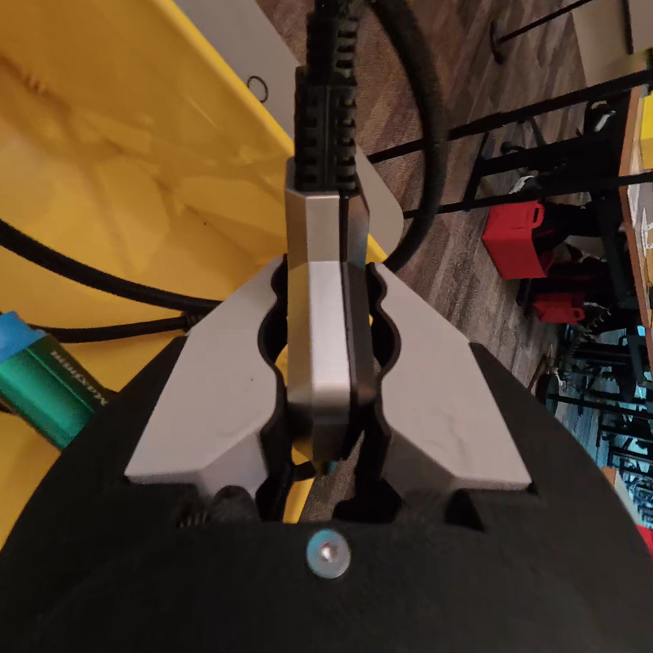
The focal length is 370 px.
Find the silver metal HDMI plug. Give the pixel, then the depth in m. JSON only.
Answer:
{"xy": [320, 318], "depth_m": 0.090}

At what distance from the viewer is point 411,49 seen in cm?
8.3

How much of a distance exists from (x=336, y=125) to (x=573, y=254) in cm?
369.2

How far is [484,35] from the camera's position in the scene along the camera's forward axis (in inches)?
80.30

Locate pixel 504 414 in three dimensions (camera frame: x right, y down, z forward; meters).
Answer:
(0.036, 0.017, 0.076)

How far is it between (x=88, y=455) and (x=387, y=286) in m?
0.085

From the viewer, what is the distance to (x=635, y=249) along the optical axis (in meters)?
1.635

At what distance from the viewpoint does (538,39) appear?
2690 mm

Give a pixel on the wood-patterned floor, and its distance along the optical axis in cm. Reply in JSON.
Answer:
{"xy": [481, 6], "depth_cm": 200.4}

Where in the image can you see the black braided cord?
[430, 103]

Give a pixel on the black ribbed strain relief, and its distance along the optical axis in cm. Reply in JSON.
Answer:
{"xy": [327, 120], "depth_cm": 8.6}

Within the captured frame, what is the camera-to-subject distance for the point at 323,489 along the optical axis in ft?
4.422

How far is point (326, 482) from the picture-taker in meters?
1.356

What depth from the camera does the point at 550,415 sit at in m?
0.076

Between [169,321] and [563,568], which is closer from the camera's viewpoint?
[563,568]

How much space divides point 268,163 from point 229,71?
0.042 m

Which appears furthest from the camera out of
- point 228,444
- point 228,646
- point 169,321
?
point 169,321

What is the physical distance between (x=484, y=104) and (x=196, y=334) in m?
2.590

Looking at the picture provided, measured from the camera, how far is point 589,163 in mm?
1776

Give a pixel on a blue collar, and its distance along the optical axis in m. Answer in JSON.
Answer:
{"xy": [1, 340], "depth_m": 0.096}

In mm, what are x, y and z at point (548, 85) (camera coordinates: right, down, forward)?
(1844, -2015, 2899)

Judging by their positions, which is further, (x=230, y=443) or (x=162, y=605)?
(x=230, y=443)
